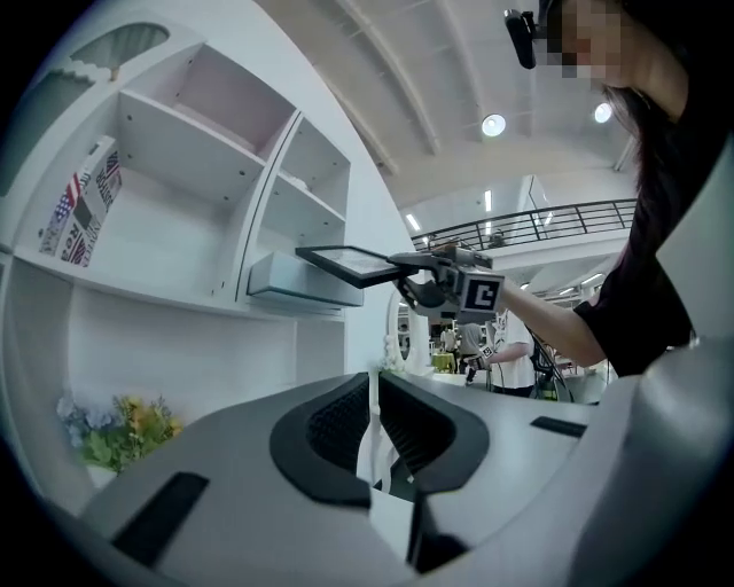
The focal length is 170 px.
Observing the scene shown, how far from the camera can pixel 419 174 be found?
436.6 centimetres

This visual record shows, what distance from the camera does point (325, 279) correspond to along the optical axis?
330 millimetres

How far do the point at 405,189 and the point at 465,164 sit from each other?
6.215 feet

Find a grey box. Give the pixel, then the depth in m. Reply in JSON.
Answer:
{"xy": [302, 282], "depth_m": 0.283}

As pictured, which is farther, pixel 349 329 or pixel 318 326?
pixel 349 329

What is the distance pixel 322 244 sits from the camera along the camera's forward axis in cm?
59.1

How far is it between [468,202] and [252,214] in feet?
19.52

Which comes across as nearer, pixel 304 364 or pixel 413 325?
pixel 304 364

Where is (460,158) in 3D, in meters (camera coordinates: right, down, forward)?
(2.511, -3.710, 3.802)

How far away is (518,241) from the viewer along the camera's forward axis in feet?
11.97

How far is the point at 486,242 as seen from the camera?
3863 millimetres

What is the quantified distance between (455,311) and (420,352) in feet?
5.32

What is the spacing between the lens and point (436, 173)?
424.8cm

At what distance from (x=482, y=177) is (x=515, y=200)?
137.4cm

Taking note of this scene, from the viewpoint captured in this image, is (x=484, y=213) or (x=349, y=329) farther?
(x=484, y=213)

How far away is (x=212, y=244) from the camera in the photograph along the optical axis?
38.7cm

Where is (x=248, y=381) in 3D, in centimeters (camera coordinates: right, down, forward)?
(-37.0, 27.3, 42.8)

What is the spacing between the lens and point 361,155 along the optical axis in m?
1.31
